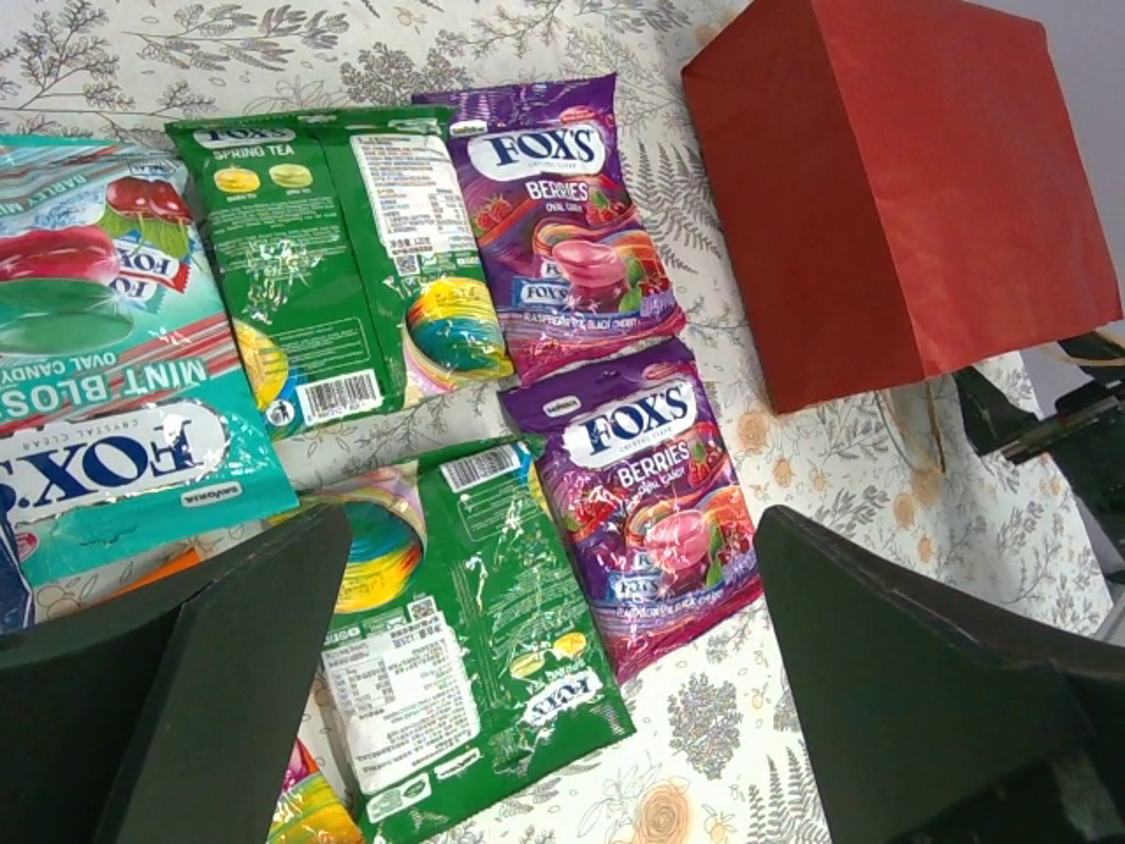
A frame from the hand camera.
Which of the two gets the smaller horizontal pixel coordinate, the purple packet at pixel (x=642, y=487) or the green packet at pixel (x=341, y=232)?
the green packet

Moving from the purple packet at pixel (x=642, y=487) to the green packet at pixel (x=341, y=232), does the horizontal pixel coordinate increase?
no

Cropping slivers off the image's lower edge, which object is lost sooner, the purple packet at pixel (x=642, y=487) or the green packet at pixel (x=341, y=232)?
the purple packet

